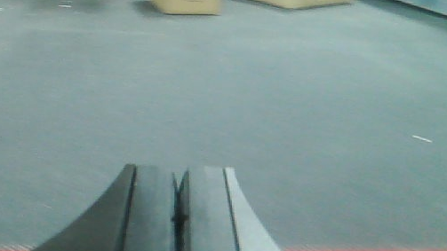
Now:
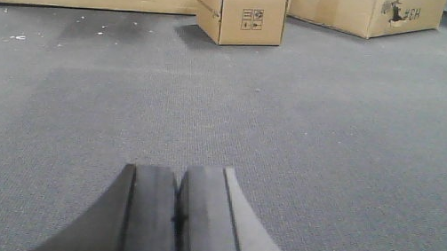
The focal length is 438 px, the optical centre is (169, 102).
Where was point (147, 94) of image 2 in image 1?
[107, 49]
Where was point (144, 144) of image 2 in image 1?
[106, 79]
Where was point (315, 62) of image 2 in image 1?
[245, 27]
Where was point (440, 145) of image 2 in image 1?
[327, 77]
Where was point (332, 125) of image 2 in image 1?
[251, 66]
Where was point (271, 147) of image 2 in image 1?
[203, 80]
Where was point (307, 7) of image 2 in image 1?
out of view
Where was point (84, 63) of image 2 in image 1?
[53, 28]
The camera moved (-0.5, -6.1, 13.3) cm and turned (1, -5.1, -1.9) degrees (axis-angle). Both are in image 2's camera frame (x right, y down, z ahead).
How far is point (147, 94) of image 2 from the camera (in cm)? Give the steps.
Same point in image 1: (107, 49)
Lens distortion: small
Corrected for the turn = (107, 49) rotated by (-1, 5.1, 1.9) degrees = (148, 56)
Parallax in y = 56 - 94 = -38 px
Pixels from centre = 56 - 102 = -46 px
Depth = (focal length × move down - pixels from centre × move ahead) / parallax = (438 × (-6.1) - (-46) × 13.3) / (-38) = (-2671.8 - (-611.8)) / (-38) = -2060 / (-38) = 54.2 cm
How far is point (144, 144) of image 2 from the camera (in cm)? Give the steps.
Same point in image 1: (106, 79)
Lens distortion: small
Corrected for the turn = (106, 79) rotated by (-1, 5.1, 1.9) degrees = (146, 85)
Parallax in y = 85 - 144 = -59 px
Pixels from centre = 85 - 102 = -17 px
Depth = (focal length × move down - pixels from centre × move ahead) / parallax = (438 × (-6.1) - (-17) × 13.3) / (-59) = (-2671.8 - (-226.1)) / (-59) = -2445.7 / (-59) = 41.5 cm
